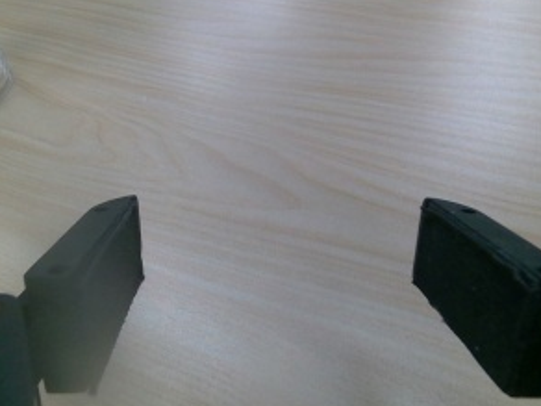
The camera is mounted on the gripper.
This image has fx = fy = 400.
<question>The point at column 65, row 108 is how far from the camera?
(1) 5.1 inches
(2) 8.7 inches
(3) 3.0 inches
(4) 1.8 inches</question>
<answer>(2)</answer>
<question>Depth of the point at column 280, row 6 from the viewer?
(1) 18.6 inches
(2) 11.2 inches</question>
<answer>(2)</answer>
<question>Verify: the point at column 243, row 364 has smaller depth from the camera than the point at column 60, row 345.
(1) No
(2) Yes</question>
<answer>(1)</answer>
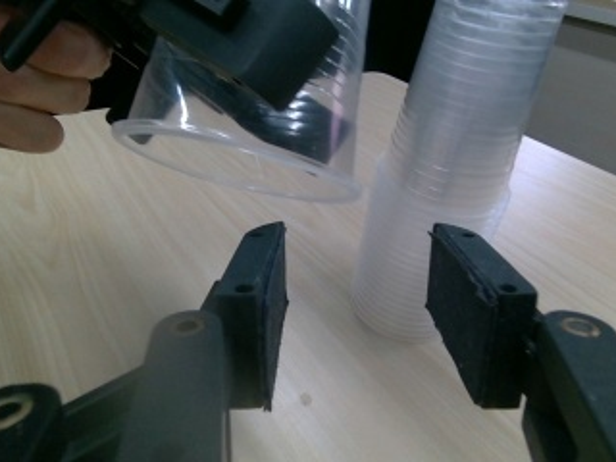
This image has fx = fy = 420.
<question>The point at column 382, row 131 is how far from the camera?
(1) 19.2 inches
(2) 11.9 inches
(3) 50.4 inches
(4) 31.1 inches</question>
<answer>(1)</answer>
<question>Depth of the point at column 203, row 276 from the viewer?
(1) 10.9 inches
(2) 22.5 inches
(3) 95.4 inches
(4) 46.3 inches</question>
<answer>(1)</answer>
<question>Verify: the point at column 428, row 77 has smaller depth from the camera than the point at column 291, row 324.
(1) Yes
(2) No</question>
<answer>(1)</answer>
